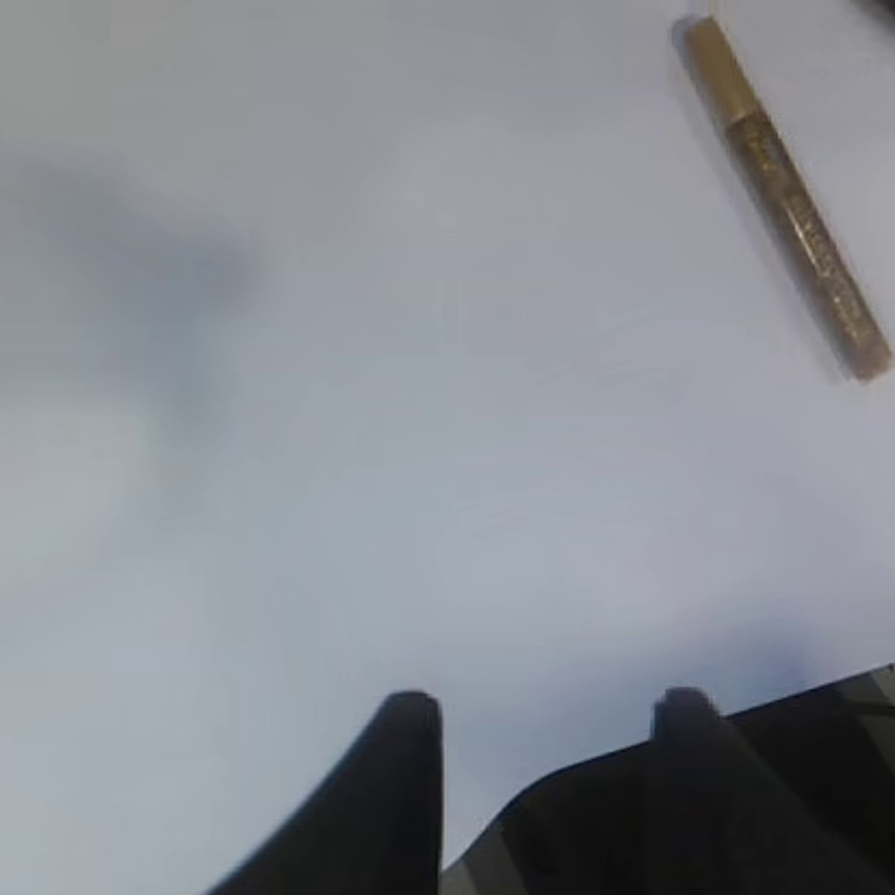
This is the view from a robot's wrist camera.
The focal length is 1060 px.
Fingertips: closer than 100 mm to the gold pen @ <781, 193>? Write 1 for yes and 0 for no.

0

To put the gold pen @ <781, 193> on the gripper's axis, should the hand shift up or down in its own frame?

up

